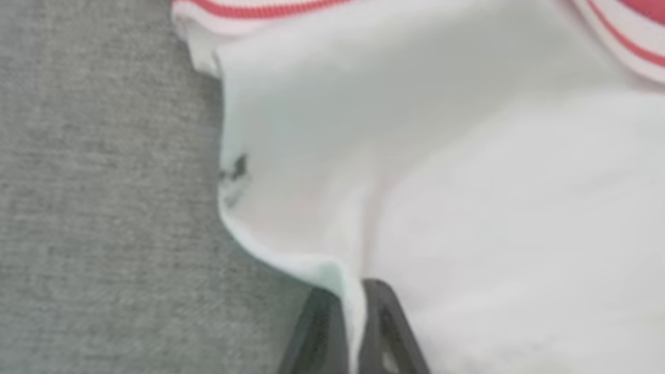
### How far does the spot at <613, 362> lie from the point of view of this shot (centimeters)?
About 9.2 cm.

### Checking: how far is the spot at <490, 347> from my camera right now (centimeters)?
About 9.2 cm.

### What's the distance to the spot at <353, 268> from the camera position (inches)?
Roughly 3.8 in.

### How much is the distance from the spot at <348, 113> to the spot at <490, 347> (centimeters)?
My estimate is 4.8 cm.

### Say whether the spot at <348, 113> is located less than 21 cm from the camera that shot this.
yes

